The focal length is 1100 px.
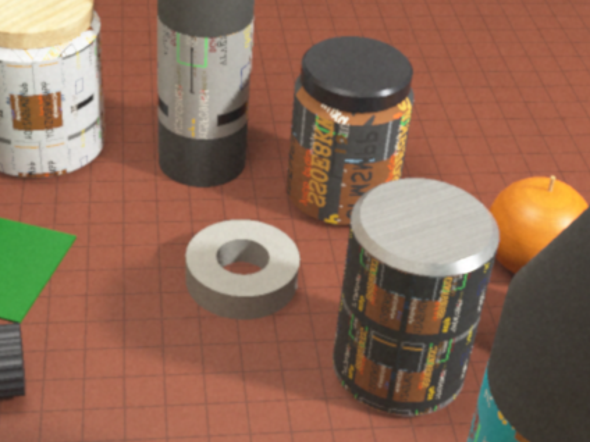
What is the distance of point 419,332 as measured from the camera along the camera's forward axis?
549mm

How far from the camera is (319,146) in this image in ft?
2.206

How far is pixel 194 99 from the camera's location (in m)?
0.688

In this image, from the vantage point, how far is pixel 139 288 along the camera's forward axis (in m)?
0.655

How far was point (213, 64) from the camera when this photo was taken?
0.672 metres

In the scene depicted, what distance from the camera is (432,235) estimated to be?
54.1cm

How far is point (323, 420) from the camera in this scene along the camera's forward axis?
589 mm

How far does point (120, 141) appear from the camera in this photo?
76.6 centimetres

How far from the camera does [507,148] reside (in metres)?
0.792
